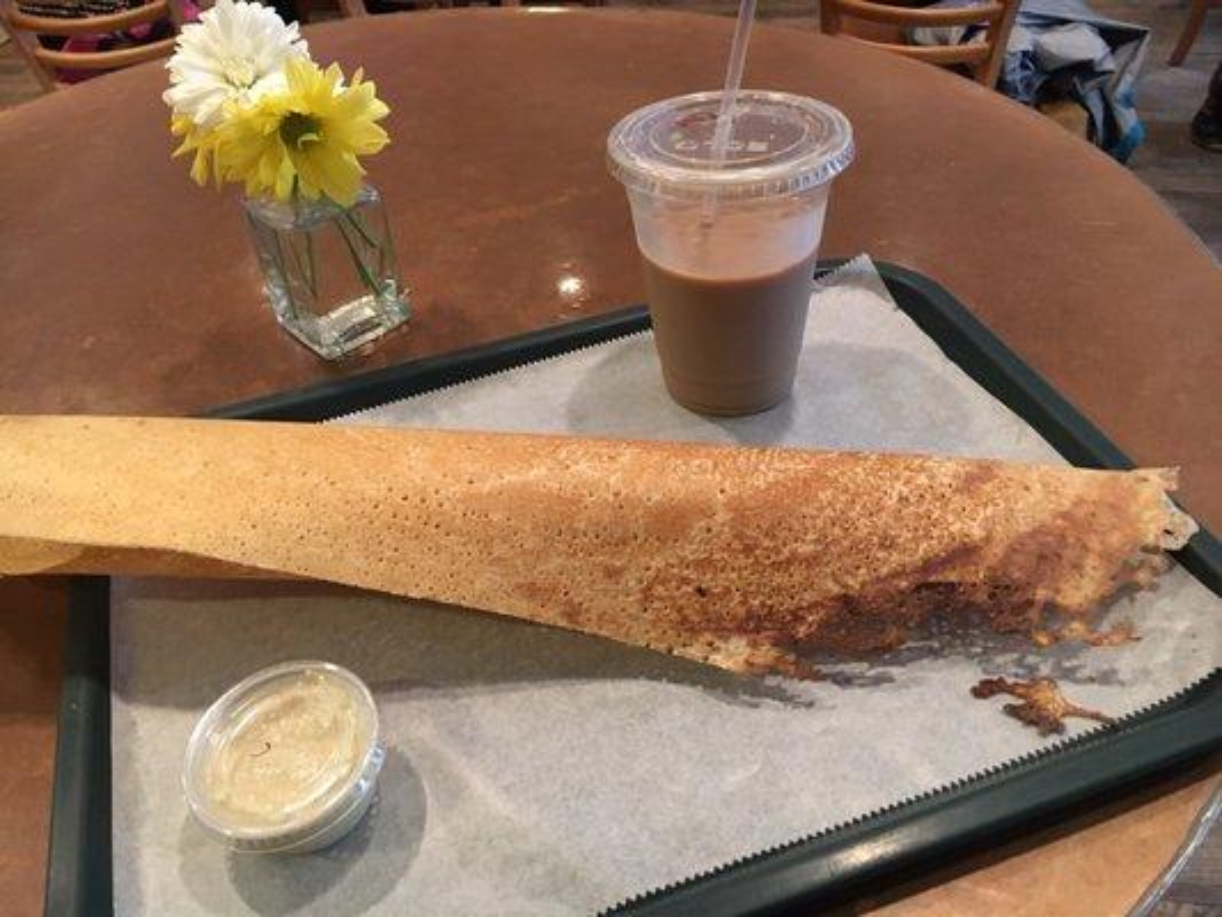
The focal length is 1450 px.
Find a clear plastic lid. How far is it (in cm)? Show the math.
Pixel: (753, 152)
Edges: (608, 152), (851, 140)
Span in the image = √((851 - 608)² + (152 - 140)²) = 243 px
True span ≈ 9.4 cm
Depth = focal length × true span / span in the image = 1450 × 9.4 / 243 = 56.1 cm
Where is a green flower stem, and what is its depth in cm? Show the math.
Pixel: (354, 251)
Edges: (340, 214), (374, 294)
Span in the image = √((374 - 340)² + (294 - 214)²) = 87 px
True span ≈ 3.9 cm
Depth = focal length × true span / span in the image = 1450 × 3.9 / 87 = 65.0 cm
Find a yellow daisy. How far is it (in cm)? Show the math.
Pixel: (303, 136)
Edges: (193, 173), (388, 108)
Span in the image = √((388 - 193)² + (173 - 108)²) = 206 px
True span ≈ 8.0 cm
Depth = focal length × true span / span in the image = 1450 × 8.0 / 206 = 56.3 cm
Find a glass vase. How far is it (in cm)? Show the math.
Pixel: (329, 269)
Edges: (276, 200), (377, 338)
Span in the image = √((377 - 276)² + (338 - 200)²) = 171 px
True span ≈ 7.6 cm
Depth = focal length × true span / span in the image = 1450 × 7.6 / 171 = 64.4 cm
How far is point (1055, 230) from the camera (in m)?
0.695
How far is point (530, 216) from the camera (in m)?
0.737
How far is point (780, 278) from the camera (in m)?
0.573
